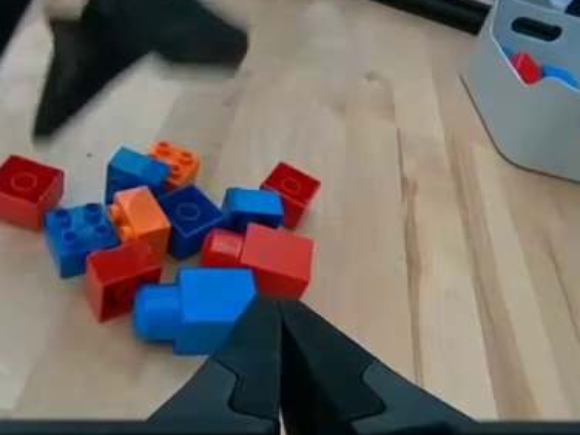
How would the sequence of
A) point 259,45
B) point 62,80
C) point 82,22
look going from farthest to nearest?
point 259,45, point 62,80, point 82,22

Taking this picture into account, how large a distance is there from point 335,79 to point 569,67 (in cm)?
29.0

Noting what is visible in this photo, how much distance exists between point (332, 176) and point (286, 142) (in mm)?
46

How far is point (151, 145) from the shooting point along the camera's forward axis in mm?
341

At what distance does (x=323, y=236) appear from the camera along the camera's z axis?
13.10 inches

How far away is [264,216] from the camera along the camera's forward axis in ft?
0.939

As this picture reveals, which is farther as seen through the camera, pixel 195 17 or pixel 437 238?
pixel 437 238

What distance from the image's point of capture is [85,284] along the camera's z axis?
0.238 meters

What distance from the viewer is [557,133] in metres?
0.453

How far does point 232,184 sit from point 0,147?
150 millimetres

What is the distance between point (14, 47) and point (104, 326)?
10.33 inches

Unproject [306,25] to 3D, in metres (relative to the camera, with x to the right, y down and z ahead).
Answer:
(0.016, -0.210, 0.562)

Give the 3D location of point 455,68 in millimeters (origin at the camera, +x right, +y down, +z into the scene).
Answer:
(185, -168, 600)

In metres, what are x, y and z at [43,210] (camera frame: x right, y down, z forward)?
(-0.134, -0.004, 0.258)

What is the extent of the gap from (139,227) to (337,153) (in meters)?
0.204

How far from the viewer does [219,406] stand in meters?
0.059

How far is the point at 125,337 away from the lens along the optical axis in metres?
0.235

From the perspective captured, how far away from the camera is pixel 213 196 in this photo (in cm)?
32.6

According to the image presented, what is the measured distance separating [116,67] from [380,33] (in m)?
0.450

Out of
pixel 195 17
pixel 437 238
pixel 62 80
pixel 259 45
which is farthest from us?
pixel 259 45

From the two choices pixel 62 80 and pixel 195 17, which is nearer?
pixel 195 17

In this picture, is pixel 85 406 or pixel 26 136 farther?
pixel 26 136

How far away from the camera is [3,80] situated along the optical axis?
1.112 ft
